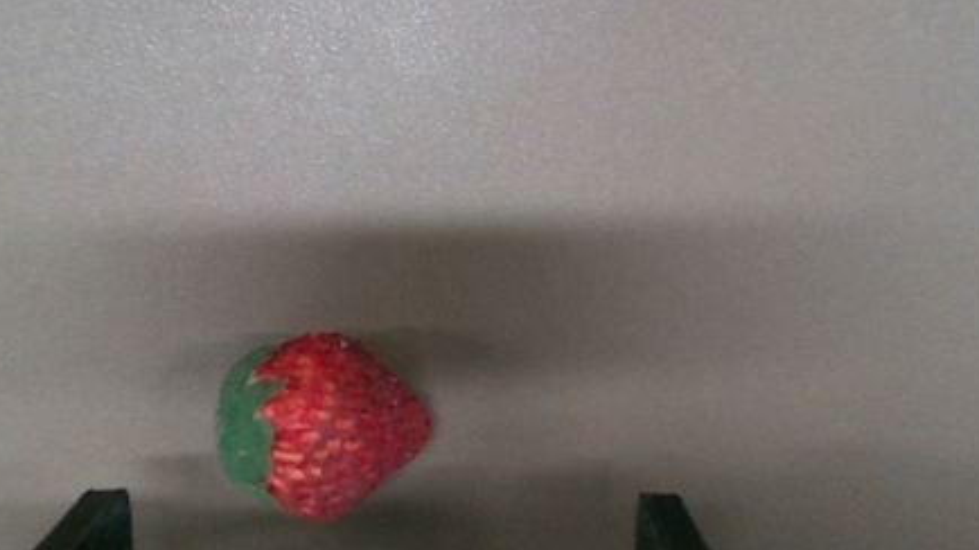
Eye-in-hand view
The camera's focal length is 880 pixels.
Q: on the wrist cam picture how far up or down is the strawberry from where the fingers aim
A: Jog 24 mm up.
Q: Need the left-right offset of the strawberry wrt the fingertips.
A: I'd say 9 mm to the left.
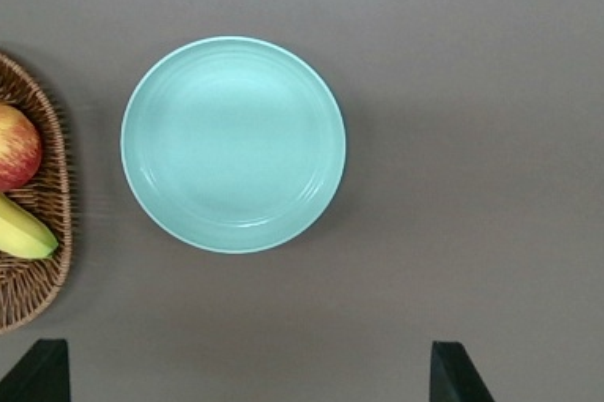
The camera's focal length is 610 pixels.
Q: on the wrist cam picture how far up or down is the pale mint-green round plate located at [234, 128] from where the fingers aim
A: Jog 23 mm up.
Q: Need the left-right offset of the pale mint-green round plate wrt the fingertips.
A: I'd say 42 mm to the left.
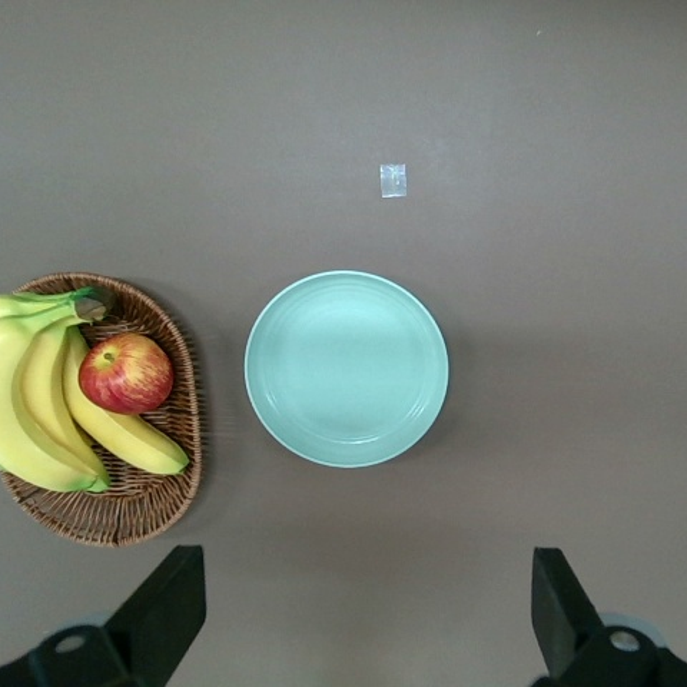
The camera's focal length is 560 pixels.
Q: on the wrist cam picture how far up or down is the pale mint-green round plate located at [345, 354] from where the fingers aim
A: Jog 23 mm up.
Q: Need the left-right offset of the pale mint-green round plate wrt the fingertips.
A: I'd say 50 mm to the left.
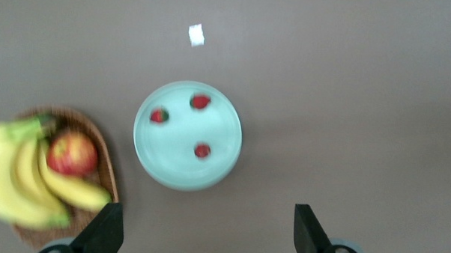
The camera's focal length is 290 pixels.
Q: on the wrist cam picture how far up or down is the strawberry located at [199, 100] from where the fingers aim
A: Jog 29 mm up.
Q: Need the left-right offset of the pale mint-green round plate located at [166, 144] wrt the fingertips.
A: I'd say 108 mm to the left.
